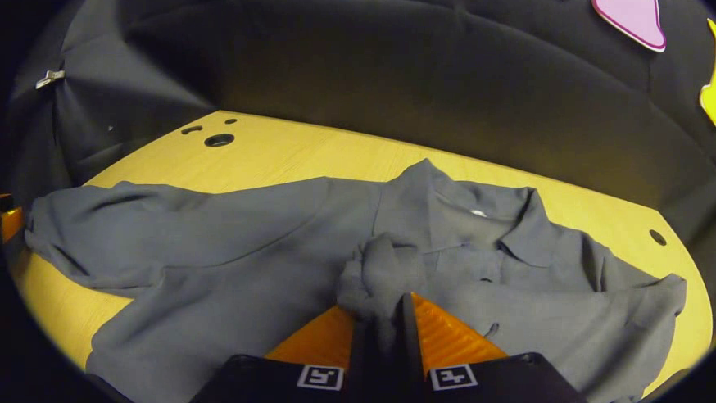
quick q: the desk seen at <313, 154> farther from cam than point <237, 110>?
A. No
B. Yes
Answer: A. No
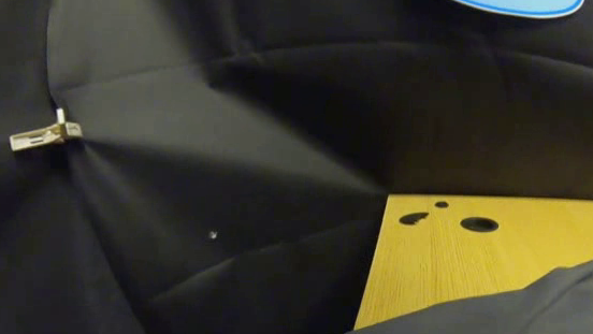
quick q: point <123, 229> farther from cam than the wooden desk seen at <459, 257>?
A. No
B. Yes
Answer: B. Yes
